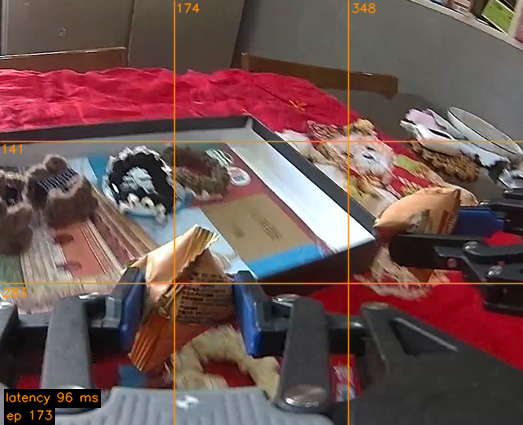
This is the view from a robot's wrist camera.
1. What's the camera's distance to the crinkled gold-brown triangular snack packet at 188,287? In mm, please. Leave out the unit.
137
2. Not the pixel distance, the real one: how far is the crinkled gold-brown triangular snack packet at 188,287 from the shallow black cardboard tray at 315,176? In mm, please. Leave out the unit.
275
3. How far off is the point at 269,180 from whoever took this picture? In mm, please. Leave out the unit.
414
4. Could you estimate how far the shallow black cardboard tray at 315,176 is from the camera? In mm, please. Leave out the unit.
393
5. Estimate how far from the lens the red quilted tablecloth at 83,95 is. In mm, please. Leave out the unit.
477
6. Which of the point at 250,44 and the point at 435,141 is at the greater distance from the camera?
point at 250,44
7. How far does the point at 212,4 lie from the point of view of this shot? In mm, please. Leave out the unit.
1410
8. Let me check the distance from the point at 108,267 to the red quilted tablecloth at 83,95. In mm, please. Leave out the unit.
311
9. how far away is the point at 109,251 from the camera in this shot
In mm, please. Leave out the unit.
277
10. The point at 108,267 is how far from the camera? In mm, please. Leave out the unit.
265
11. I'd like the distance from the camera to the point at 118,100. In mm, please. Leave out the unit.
487
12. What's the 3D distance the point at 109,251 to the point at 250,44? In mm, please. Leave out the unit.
1515
